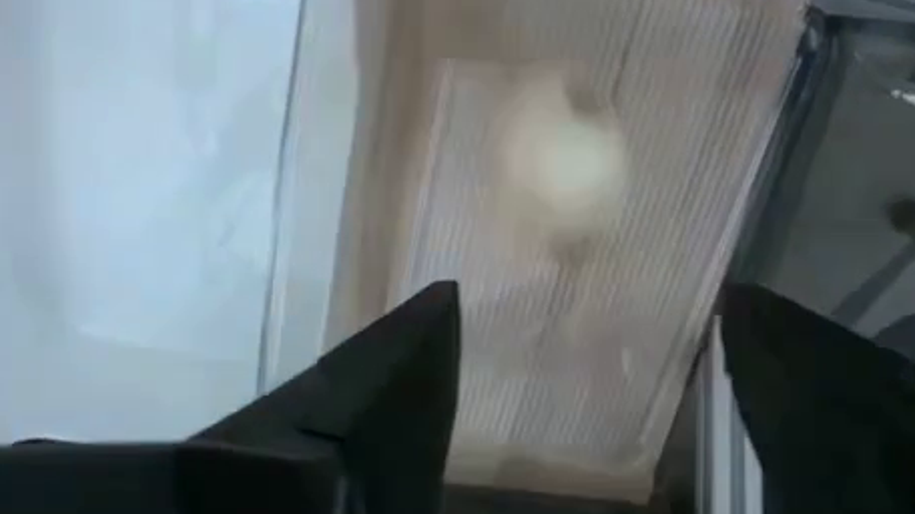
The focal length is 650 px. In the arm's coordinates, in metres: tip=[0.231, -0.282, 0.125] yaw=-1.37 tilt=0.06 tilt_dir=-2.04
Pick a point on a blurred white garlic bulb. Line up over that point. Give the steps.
Blurred white garlic bulb: pixel (566, 165)
Where the gripper would land: (543, 114)
Error right in the image: about 0.009 m
Error up in the image: about -0.020 m
Image right, in the arm's axes = (cos(yaw), sin(yaw)) = (cos(-1.37), sin(-1.37)) = (0.199, -0.980)
Image up, in the arm's axes = (-sin(yaw), cos(yaw)) = (0.980, 0.199)
Move = error right * image right + error up * image up = 0.009 * (0.199, -0.980) + (-0.020) * (0.980, 0.199) = (-0.018, -0.013) m
Target = tip + move = (0.231, -0.282) + (-0.018, -0.013) = (0.213, -0.295) m
Length of the move = sqrt((-0.018)^2 + (-0.013)^2) = 0.022 m
Lined up before the move (within 0.02 m)? 0.022 >= 0.02, so no
